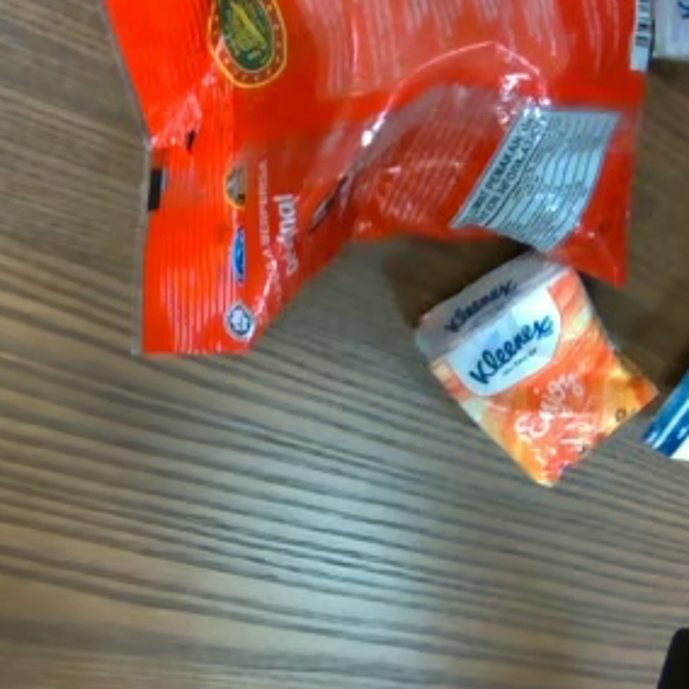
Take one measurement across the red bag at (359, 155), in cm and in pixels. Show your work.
Actual size ~ 12.5 cm
Edges: (151, 155), (634, 155)
Size in pixels = 634 - 151 = 483 px
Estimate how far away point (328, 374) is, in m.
0.263
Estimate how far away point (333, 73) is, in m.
0.176
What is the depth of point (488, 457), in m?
0.301
